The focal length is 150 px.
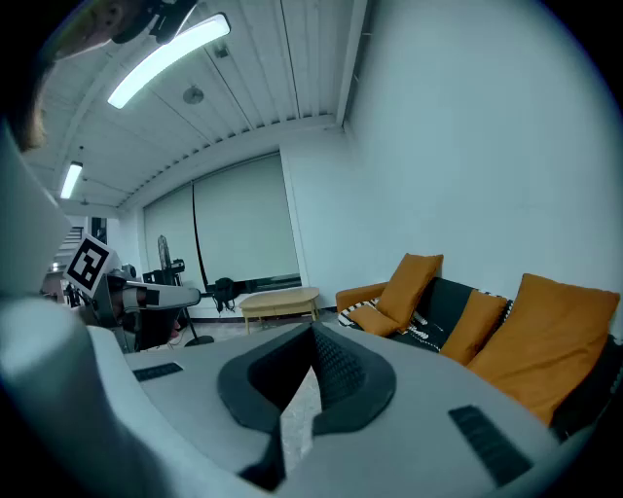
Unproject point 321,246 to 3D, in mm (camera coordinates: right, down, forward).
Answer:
(128, -37, 1939)

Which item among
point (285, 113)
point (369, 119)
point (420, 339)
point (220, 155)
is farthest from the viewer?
point (220, 155)

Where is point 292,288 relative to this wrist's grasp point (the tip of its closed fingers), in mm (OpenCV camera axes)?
(-280, 522, 2016)

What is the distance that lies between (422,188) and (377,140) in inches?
32.03

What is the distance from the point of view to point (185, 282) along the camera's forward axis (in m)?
2.28

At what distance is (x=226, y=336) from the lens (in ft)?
5.55

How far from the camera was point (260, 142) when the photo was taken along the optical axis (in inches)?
73.33

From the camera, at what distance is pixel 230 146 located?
1.88 metres

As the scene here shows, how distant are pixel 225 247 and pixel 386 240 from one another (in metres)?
2.32

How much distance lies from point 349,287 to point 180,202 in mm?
3387

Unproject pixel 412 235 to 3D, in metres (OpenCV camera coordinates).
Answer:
(0.811, -0.110, 1.059)

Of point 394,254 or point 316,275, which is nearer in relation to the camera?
point 394,254

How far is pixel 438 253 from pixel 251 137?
269.6 centimetres

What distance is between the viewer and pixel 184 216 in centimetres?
223.9

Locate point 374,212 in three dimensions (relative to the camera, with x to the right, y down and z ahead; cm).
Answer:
(76.6, -45.5, 170.9)

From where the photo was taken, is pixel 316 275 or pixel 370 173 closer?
pixel 370 173

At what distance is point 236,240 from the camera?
2169mm

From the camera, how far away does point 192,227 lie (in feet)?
7.33

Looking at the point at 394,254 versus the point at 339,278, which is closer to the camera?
the point at 394,254

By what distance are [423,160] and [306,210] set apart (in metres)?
1.46

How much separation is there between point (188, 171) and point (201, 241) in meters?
1.27

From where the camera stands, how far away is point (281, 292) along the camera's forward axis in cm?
191.2

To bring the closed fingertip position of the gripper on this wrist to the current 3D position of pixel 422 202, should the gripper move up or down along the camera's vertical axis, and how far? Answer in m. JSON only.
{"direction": "up", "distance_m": 0.380}

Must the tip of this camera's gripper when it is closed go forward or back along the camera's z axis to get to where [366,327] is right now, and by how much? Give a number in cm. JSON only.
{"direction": "forward", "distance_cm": 68.9}

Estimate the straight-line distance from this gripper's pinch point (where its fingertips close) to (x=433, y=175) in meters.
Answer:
1.09

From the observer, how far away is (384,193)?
1.38 m

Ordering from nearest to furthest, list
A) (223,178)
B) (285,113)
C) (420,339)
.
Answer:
(420,339), (285,113), (223,178)
